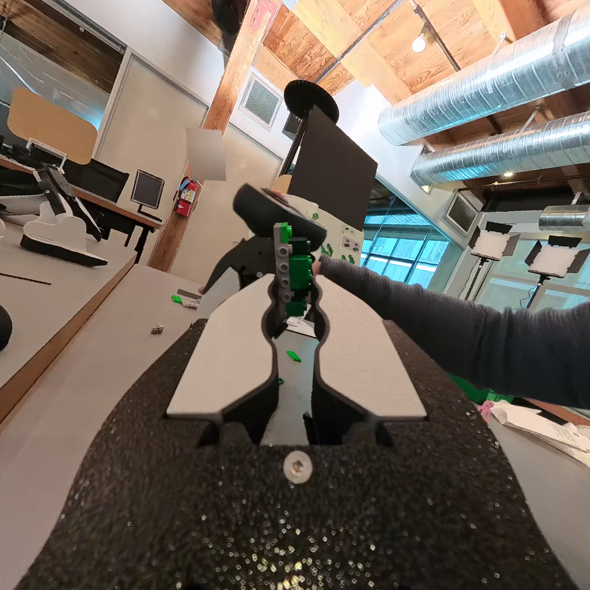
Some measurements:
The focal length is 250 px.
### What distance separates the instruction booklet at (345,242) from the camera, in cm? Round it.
Roughly 75 cm from the viewpoint.

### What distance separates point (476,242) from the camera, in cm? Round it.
Roughly 209 cm from the viewpoint.

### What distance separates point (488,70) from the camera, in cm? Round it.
Roughly 197 cm from the viewpoint.

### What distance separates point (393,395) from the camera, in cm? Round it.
Roughly 7 cm from the viewpoint.

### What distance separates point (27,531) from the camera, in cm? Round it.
Roughly 10 cm from the viewpoint.

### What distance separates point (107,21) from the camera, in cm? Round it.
Roughly 273 cm from the viewpoint.

